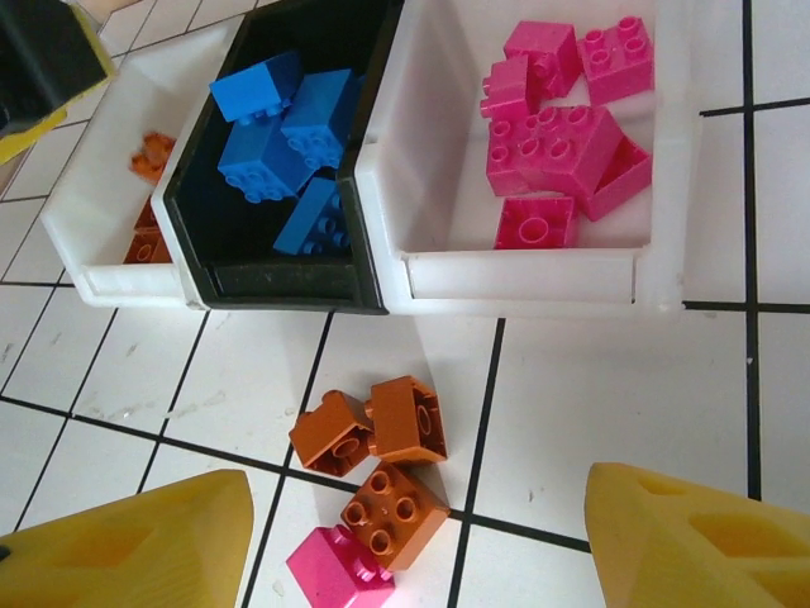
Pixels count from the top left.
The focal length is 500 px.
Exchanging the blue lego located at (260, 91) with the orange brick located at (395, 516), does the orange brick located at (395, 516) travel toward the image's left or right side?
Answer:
left
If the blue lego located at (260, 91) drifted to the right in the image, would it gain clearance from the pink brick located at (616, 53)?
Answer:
no
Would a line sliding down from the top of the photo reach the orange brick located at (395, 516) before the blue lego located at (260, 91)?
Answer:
no
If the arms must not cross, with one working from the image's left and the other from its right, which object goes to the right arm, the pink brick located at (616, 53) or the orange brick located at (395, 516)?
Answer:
the pink brick
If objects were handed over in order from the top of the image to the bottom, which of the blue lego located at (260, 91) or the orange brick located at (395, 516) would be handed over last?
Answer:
the orange brick
